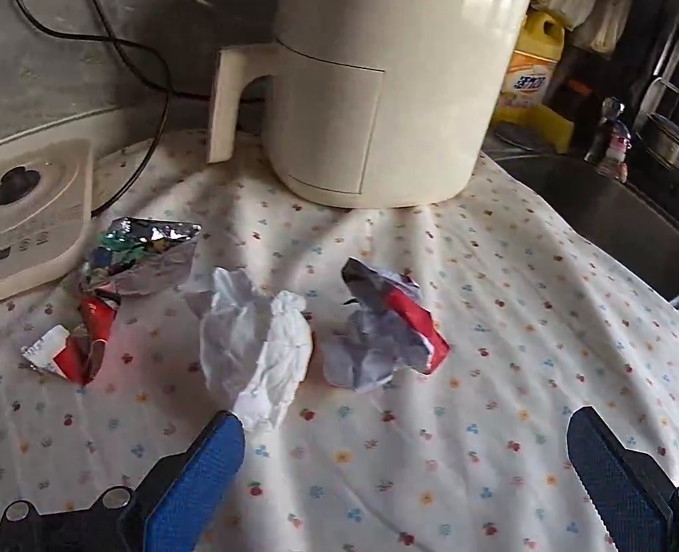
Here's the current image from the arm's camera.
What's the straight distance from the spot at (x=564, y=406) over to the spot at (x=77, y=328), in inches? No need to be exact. Roughly 13 inches.
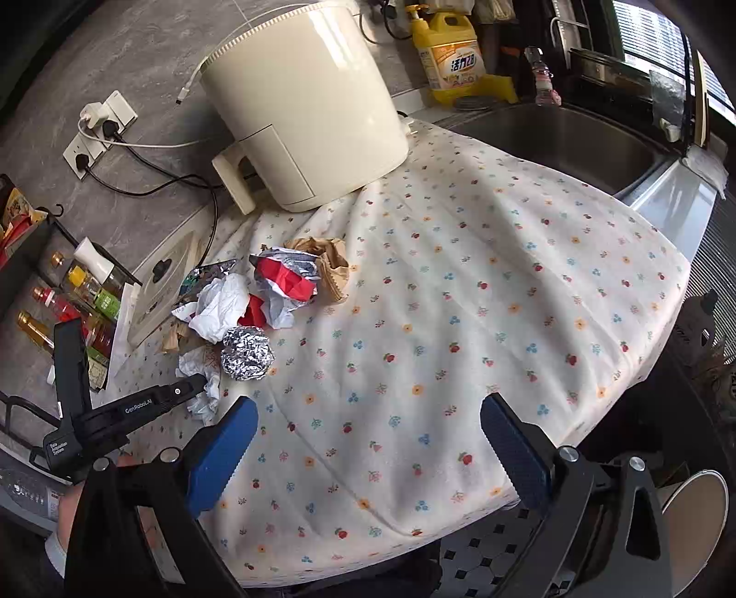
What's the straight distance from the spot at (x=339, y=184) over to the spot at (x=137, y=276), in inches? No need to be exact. Roughly 20 inches.
